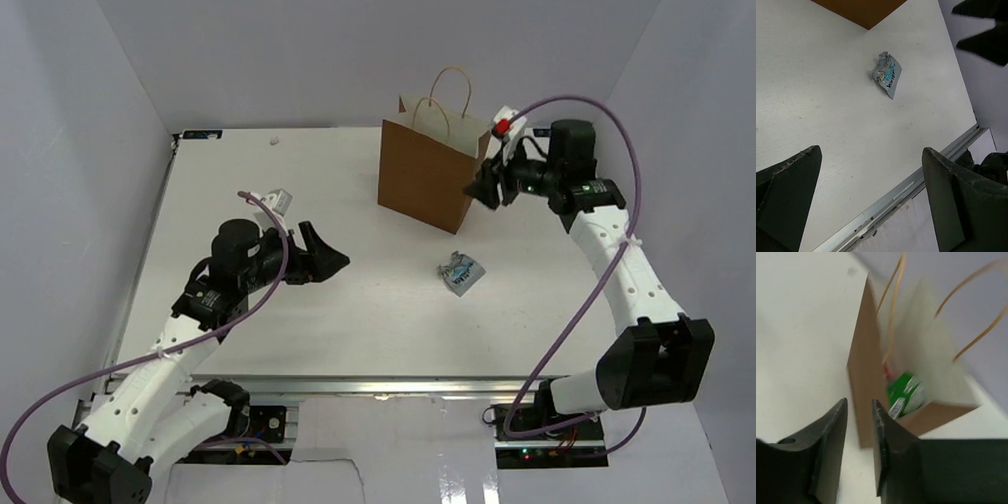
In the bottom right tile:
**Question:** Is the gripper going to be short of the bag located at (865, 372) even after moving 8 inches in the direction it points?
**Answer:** no

